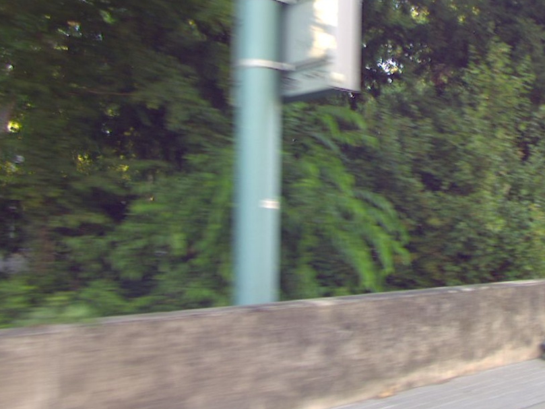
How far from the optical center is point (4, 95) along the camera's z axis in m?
7.80

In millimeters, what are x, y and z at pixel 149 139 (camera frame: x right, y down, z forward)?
(-2045, -1034, 11208)

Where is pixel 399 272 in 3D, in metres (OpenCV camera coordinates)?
(1.58, 0.81, 8.25)

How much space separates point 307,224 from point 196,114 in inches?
74.8

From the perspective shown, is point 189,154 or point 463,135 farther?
point 463,135

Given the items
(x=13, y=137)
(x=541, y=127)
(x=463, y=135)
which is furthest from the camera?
(x=541, y=127)

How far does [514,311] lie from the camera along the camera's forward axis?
6.63 metres

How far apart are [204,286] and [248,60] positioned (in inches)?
90.1

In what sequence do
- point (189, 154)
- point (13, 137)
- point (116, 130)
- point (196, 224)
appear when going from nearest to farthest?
point (196, 224), point (189, 154), point (13, 137), point (116, 130)

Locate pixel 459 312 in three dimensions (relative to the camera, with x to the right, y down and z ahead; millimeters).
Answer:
(1712, 954, 6051)

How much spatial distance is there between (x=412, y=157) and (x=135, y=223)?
12.7ft

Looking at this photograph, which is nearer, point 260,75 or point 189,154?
point 260,75

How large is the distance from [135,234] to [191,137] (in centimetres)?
129

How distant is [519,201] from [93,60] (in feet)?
18.7

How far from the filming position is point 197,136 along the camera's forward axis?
303 inches

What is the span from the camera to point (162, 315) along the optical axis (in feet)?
21.3

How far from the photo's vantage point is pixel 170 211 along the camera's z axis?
6.64 metres

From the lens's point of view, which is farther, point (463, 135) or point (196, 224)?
point (463, 135)

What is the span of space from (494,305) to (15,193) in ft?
17.4

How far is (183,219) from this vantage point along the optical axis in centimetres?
630

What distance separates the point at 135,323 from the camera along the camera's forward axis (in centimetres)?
618

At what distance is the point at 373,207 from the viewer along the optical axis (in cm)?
735

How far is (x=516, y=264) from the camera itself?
8349mm
